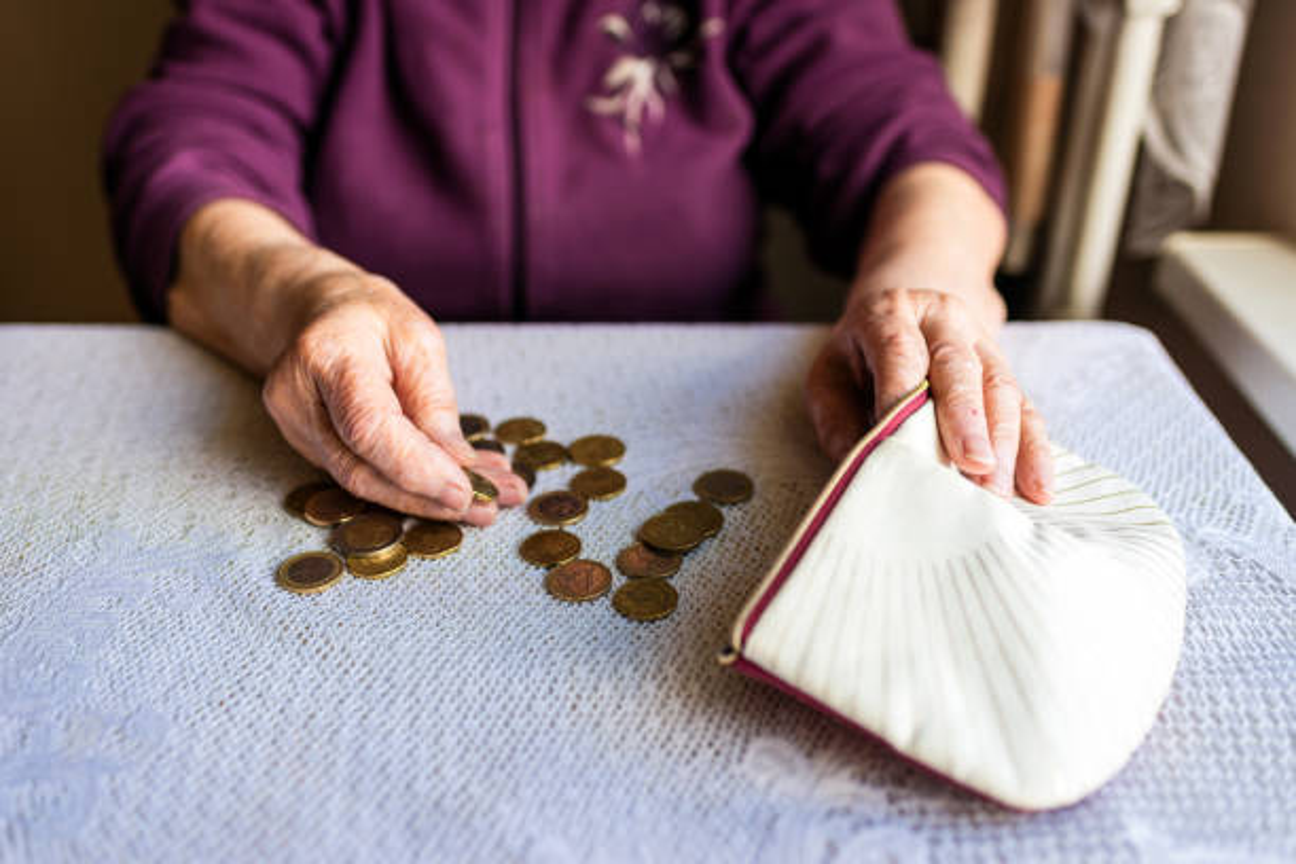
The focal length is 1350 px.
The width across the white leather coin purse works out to 0.140 m.
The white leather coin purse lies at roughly 0.459 m from the camera.
